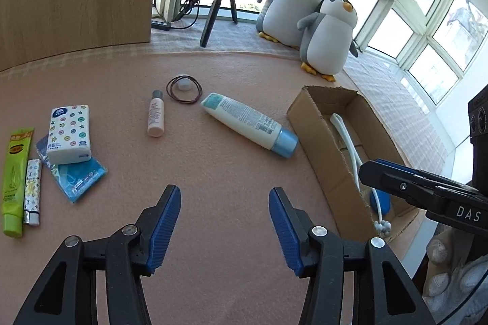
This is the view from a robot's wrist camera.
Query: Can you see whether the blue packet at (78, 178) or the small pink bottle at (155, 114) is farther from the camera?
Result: The small pink bottle.
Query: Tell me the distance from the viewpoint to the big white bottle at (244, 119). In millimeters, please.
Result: 285 millimeters.
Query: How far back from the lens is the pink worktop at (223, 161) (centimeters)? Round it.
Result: 27 centimeters.
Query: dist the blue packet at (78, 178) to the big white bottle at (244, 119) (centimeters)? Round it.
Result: 23 centimeters.
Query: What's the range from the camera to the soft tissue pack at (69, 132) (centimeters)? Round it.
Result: 19 centimeters.
